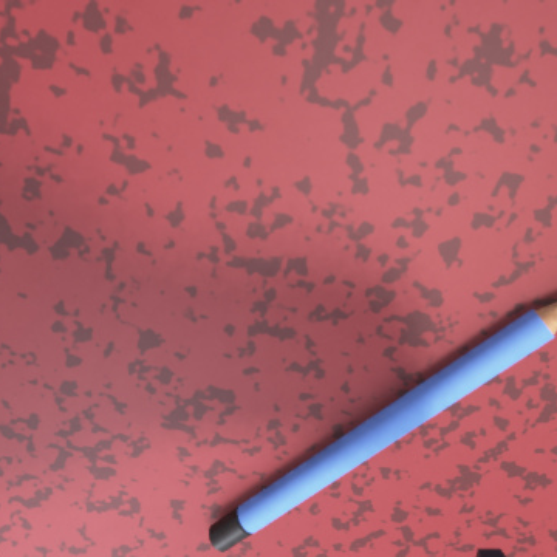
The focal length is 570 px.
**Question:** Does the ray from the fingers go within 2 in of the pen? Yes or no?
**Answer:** yes

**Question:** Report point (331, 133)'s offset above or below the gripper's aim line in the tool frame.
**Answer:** Target offset 2.9 in up.

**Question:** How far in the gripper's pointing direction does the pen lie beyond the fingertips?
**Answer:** Close to 1.3 in.

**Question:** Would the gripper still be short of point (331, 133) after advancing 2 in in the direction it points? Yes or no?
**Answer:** no

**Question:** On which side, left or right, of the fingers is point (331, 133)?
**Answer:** I'd say right.

